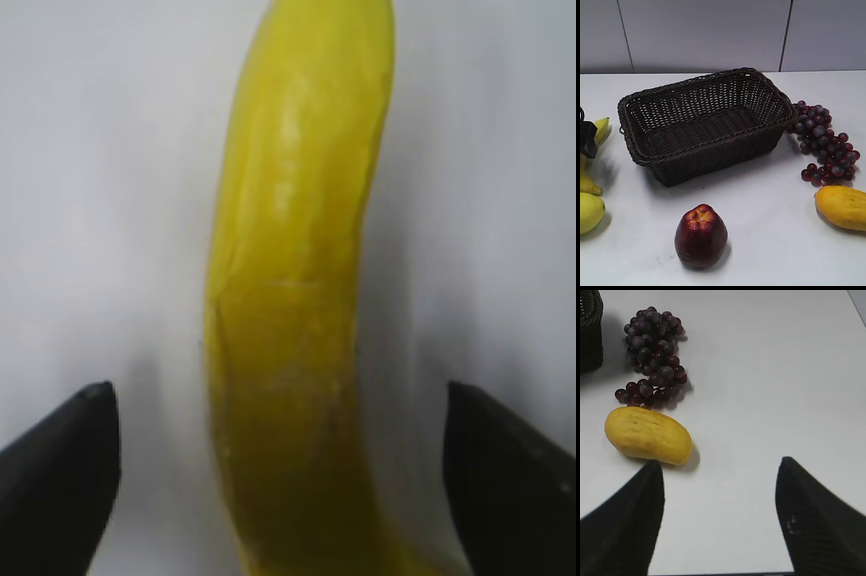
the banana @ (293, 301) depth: 4.7 in.
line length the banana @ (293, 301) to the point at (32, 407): 3.0 in.
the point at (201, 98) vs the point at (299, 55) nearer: The point at (299, 55).
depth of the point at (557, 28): 5.5 in.
